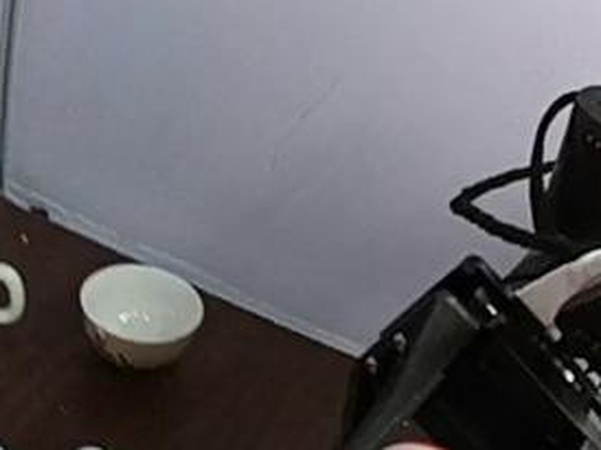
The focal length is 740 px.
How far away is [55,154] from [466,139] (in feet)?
1.694

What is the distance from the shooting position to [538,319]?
27.4 centimetres

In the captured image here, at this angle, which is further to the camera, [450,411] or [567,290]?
[450,411]

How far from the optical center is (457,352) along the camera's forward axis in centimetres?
25.3

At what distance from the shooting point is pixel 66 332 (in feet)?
2.344

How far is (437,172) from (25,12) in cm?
53.5

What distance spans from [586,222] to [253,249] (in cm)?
58.8

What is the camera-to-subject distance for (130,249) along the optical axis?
0.920 meters

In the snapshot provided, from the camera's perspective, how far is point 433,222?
773mm

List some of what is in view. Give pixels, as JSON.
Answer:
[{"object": "bowl", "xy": [139, 315]}]

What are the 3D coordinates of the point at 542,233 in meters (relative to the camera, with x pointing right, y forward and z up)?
(0.111, 0.328, -0.003)

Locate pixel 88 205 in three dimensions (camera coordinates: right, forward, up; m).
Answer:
(-0.273, 0.929, 0.027)

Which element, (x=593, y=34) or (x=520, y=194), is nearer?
(x=593, y=34)

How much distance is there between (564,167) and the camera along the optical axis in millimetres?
309

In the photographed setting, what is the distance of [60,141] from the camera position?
35.70 inches

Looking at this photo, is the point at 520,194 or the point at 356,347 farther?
the point at 356,347

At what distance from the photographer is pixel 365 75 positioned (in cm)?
73.9

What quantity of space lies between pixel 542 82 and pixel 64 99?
563 millimetres
